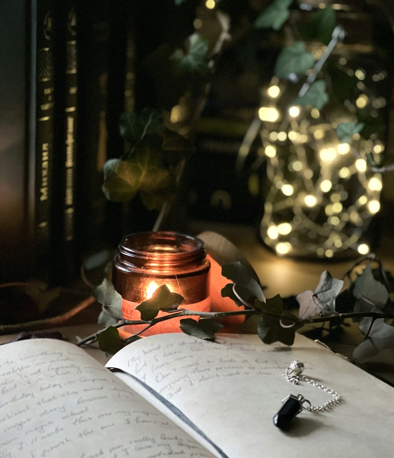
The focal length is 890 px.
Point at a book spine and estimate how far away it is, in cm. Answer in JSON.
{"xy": [69, 144], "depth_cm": 73.0}
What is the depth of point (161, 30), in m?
0.836
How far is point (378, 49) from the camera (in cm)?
85.4
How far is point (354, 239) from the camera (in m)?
0.930
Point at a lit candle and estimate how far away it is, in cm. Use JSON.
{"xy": [158, 271], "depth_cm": 62.4}
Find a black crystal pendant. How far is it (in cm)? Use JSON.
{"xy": [288, 411], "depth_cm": 51.1}
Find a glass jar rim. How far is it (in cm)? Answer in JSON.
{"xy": [161, 248], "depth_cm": 67.1}
